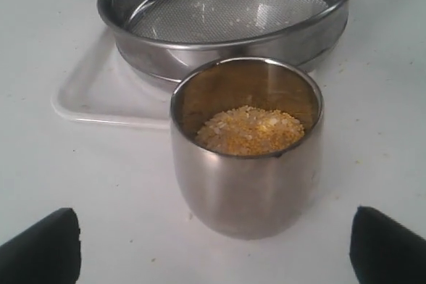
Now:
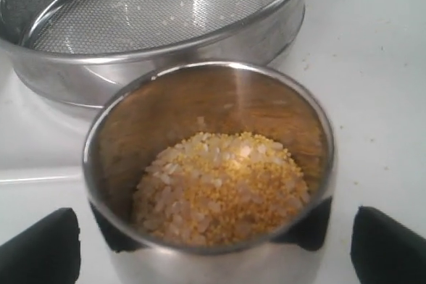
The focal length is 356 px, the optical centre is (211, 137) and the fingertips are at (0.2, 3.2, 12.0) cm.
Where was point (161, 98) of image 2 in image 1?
[221, 78]
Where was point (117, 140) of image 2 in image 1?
[193, 101]
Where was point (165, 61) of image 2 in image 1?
[226, 52]
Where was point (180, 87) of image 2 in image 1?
[234, 72]
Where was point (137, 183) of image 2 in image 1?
[198, 130]
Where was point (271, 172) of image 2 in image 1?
[286, 136]
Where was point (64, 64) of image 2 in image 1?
[153, 46]
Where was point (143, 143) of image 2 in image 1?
[207, 106]
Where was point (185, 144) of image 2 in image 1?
[234, 111]
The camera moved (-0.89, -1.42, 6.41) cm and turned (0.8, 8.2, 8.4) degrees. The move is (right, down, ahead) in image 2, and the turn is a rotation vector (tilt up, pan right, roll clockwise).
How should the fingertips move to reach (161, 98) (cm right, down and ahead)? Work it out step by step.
In image 1: (221, 78)
Lens distortion: small, but the parallax is too slight for a reliable depth
Estimated depth ~ 12.1 cm
Right of the camera = (x - centre x) * depth / focal length = (161 - 211) * 12.1 / 356 = -1.7 cm
Down from the camera = (y - centre y) * depth / focal length = (98 - 137) * 12.1 / 356 = -1.3 cm
From the fingertips = (right, down, depth) - fingertips = (-1.7, -1.3, 12.1) - (0.2, 3.2, 12.0) = (-1.9, -4.5, 0.1) cm
Between the fingers? no
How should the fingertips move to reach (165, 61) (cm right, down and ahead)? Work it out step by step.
In image 1: (226, 52)
Lens distortion: small
Corrected for the turn = (226, 52) rotated by (-0.8, -8.2, -8.4) degrees = (163, 59)
Disparity in x = 163 - 165 = -2 px, too small to triangulate
Estimated depth ~ 16.8 cm
Right of the camera = (x - centre x) * depth / focal length = (165 - 211) * 16.8 / 356 = -2.2 cm
Down from the camera = (y - centre y) * depth / focal length = (61 - 137) * 16.8 / 356 = -3.6 cm
From the fingertips = (right, down, depth) - fingertips = (-2.2, -3.6, 16.8) - (0.2, 3.2, 12.0) = (-2.4, -6.8, 4.8) cm
Between the fingers? no
